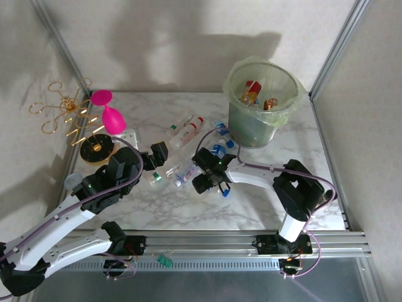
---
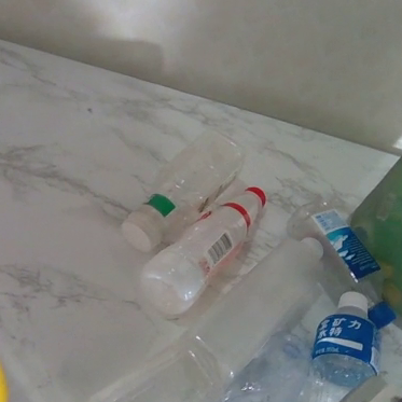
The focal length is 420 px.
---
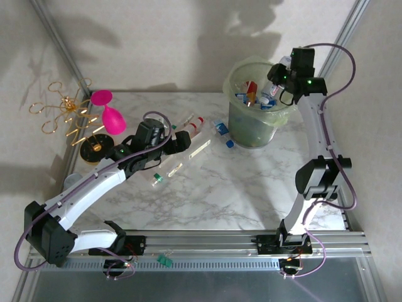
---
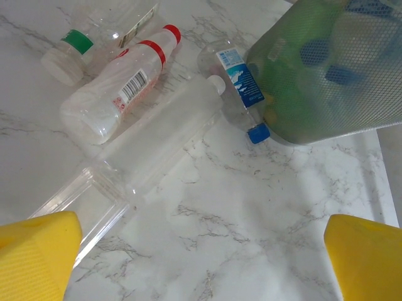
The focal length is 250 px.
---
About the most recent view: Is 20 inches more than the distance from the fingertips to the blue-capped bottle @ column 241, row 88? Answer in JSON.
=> {"answer": true}
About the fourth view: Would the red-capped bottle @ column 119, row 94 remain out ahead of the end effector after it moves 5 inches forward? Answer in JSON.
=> {"answer": true}
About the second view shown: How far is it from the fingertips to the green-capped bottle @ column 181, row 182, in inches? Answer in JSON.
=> {"answer_in": 14.0}
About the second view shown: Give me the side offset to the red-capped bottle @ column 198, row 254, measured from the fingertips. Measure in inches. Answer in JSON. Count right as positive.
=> {"right_in": -0.7}
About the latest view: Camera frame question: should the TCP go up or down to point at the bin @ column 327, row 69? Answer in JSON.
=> {"answer": "up"}
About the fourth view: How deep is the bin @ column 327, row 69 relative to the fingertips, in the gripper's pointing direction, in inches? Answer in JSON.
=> {"answer_in": 9.4}
